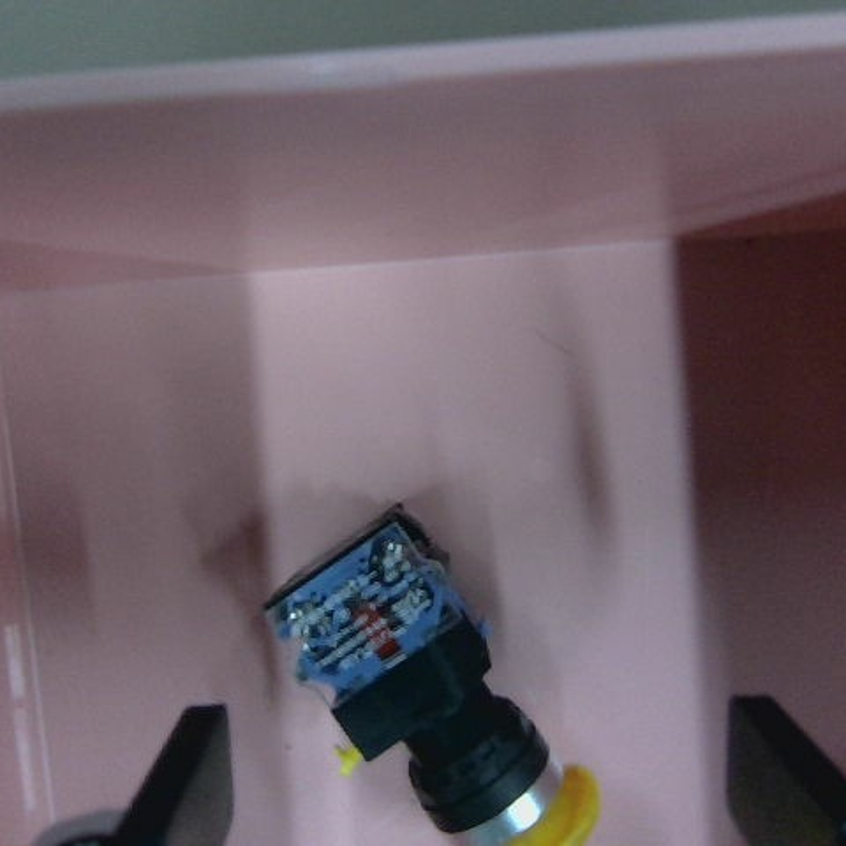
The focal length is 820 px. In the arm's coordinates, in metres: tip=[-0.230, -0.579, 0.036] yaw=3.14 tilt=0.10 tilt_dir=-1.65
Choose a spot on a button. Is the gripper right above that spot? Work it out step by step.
Button: at (385, 626)
Spot straight below the gripper: (472, 714)
Offset right in the picture ≈ -0.017 m
Offset up in the picture ≈ 0.019 m
Picture right, in the arm's axes = (cos(yaw), sin(yaw)) = (cos(3.14), sin(3.14)) = (-1.000, 0.002)
Picture up, in the arm's axes = (-sin(yaw), cos(yaw)) = (-0.002, -1.000)
Move = offset right × picture right + offset up × picture up = -0.017 × (-1.000, 0.002) + 0.019 × (-0.002, -1.000) = (0.017, -0.019) m
Target = tip + move = (-0.230, -0.579) + (0.017, -0.019) = (-0.213, -0.598) m
Length of the move = √(0.017² + (-0.019)²) = 0.025 m
Lined up (within 0.02 m)? 0.025 ≥ 0.02, so no
